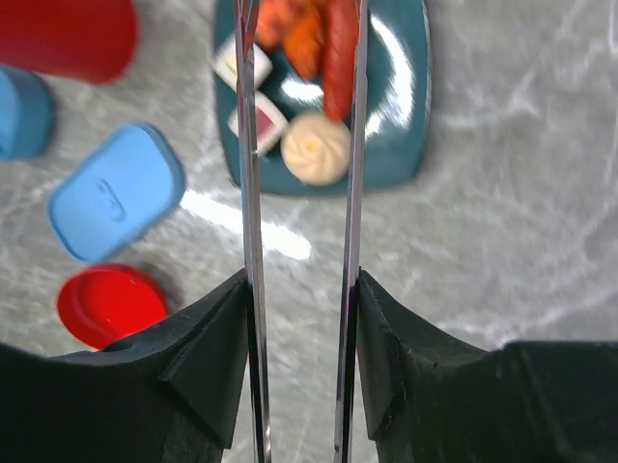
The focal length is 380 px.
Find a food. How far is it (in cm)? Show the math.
Position in the image: (316, 142)
Opposite edges: (302, 180), (331, 120)
Apparent span = √((331 − 302)² + (180 − 120)²) = 67 px
Real span ≈ 5.3 cm
Distance from the camera = focal length × real span ÷ apparent span = 380 × 5.3 ÷ 67 = 30.1 cm
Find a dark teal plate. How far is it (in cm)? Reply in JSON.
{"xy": [398, 53], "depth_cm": 29.4}
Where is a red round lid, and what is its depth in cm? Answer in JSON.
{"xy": [110, 301], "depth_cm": 42.2}
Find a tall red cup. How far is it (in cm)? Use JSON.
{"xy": [75, 39], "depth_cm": 31.9}
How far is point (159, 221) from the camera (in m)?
0.408
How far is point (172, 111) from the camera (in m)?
0.380
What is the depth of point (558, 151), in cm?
29.2
